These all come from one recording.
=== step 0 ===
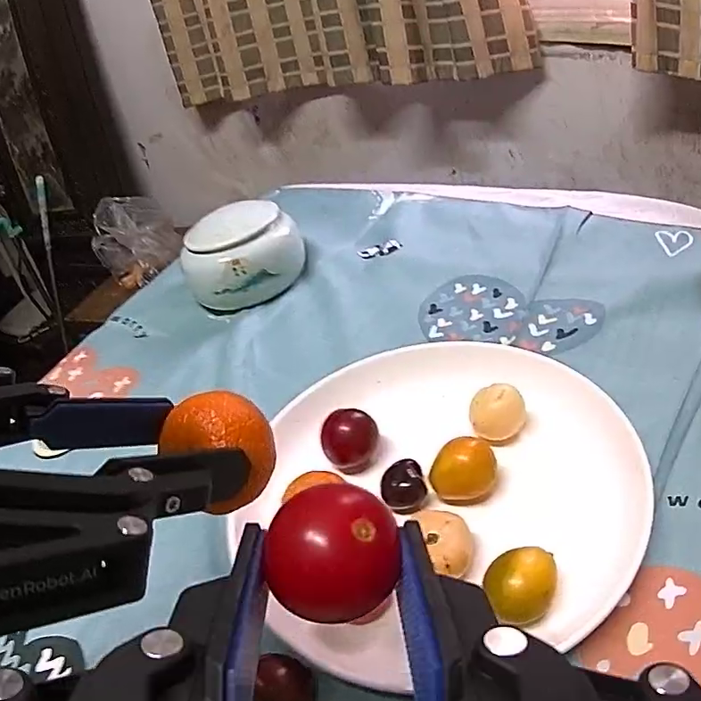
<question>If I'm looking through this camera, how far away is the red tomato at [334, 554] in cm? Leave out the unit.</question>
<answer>10.6</answer>
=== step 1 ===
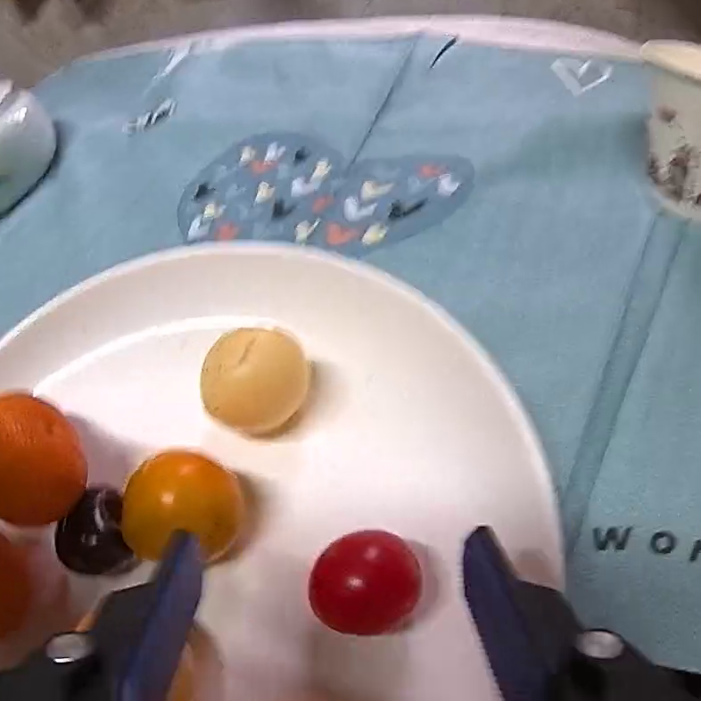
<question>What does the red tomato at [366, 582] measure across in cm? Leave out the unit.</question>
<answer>3.2</answer>
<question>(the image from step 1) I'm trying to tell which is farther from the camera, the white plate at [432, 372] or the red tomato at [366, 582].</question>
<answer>white plate</answer>
